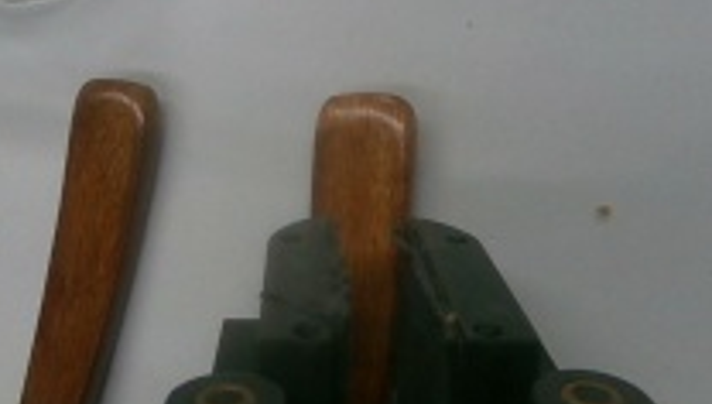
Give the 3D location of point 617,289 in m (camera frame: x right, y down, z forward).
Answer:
(0.037, 0.013, 0.109)

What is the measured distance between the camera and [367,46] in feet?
0.411

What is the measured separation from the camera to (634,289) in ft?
0.357

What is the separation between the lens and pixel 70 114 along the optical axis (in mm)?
136

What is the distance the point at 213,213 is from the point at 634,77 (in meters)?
0.070

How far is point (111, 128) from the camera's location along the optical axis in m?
0.125

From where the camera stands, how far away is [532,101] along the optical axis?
0.385 ft

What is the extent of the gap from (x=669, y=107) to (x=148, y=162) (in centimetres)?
8.3

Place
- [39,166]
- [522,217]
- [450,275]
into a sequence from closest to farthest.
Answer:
[450,275] → [522,217] → [39,166]

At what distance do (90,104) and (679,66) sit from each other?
94mm

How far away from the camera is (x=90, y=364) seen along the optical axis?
12.0 cm

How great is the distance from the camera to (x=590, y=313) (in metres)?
0.110

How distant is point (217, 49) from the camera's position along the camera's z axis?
0.132 meters

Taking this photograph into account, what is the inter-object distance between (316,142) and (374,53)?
0.019 m

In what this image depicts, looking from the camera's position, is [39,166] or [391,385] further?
[39,166]

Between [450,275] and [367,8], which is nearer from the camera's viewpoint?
[450,275]

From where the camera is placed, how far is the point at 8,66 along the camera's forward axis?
142mm

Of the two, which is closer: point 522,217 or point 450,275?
point 450,275

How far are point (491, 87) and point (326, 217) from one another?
0.033 meters

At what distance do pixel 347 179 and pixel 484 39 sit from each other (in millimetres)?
32

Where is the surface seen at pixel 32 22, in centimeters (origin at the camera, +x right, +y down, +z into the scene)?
(-6.4, -3.5, 14.3)

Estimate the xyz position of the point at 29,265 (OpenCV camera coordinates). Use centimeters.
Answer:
(-6.0, 1.2, 13.3)

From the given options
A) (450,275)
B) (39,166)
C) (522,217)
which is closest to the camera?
(450,275)
